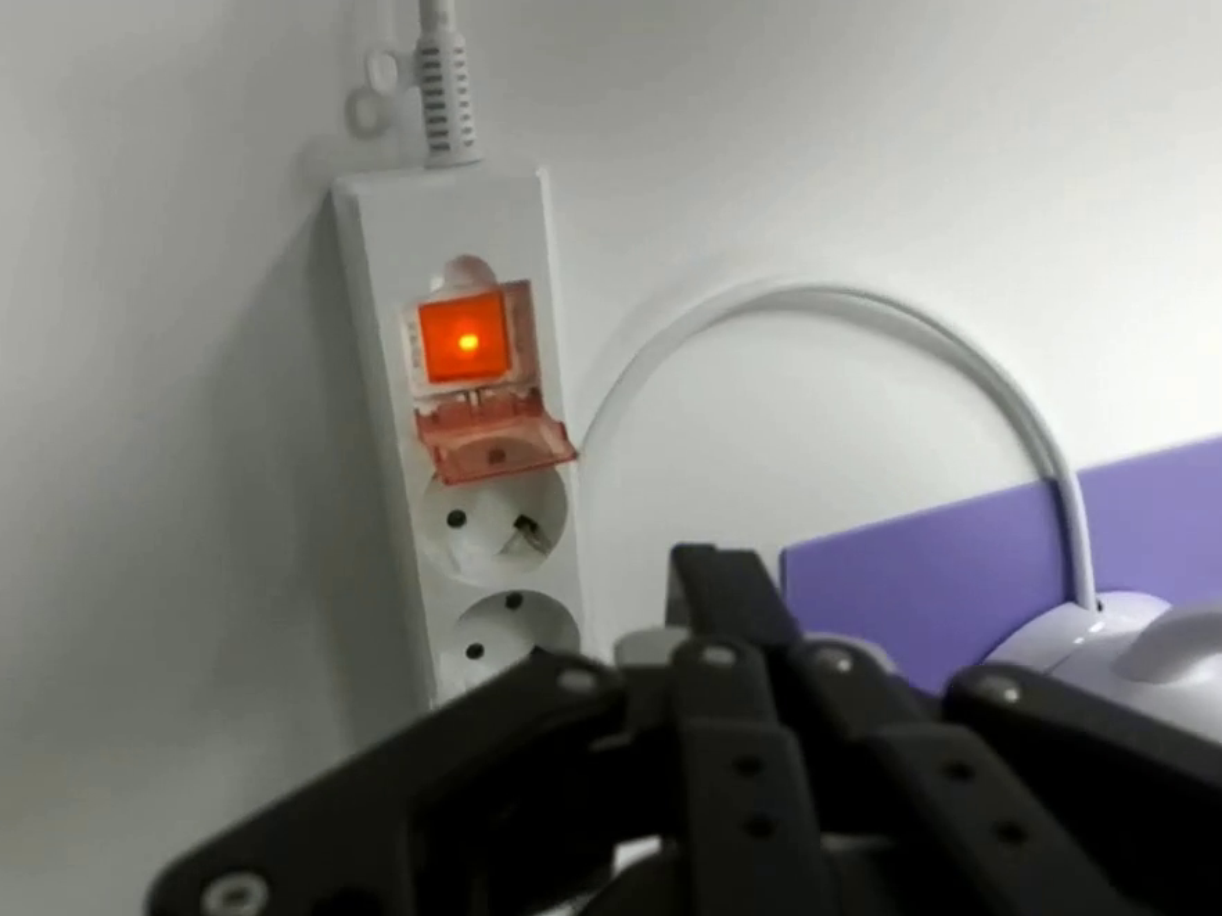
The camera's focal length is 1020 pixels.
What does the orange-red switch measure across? 2.1 cm.
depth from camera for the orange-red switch 25.2 cm.
